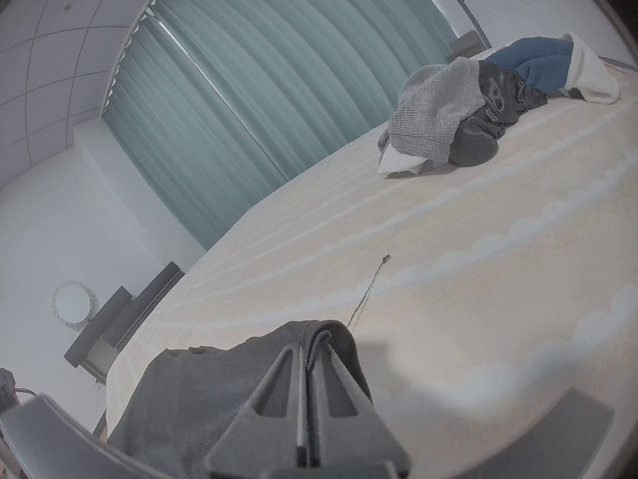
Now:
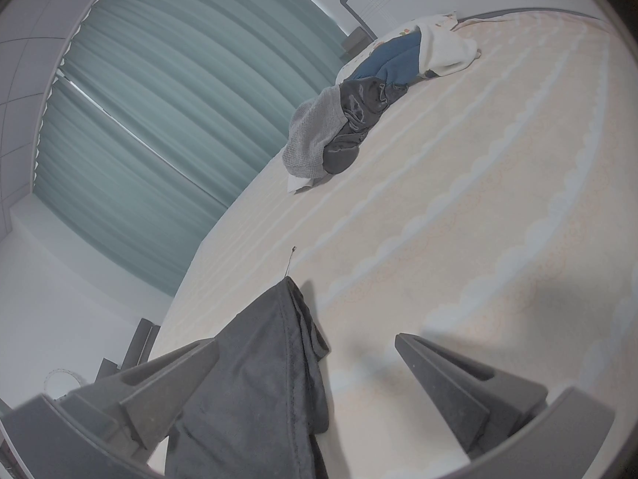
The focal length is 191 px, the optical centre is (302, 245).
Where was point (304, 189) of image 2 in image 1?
[405, 175]
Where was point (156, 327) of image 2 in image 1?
[180, 274]
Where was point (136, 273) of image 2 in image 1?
[179, 219]
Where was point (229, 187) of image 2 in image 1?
[295, 161]
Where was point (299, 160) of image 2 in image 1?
[420, 127]
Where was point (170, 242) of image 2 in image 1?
[220, 199]
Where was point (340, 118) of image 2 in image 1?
[476, 97]
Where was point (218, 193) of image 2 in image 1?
[282, 164]
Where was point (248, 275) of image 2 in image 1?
[291, 268]
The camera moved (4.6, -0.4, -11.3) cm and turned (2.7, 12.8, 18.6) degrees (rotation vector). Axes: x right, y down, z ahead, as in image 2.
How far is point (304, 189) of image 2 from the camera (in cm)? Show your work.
Same point in image 1: (405, 175)
Lens distortion: too large to triangulate
Estimated depth ~ 38.2 cm
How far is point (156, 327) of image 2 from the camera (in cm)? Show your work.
Same point in image 1: (180, 274)
Lens distortion: too large to triangulate
Estimated depth ~ 185.6 cm
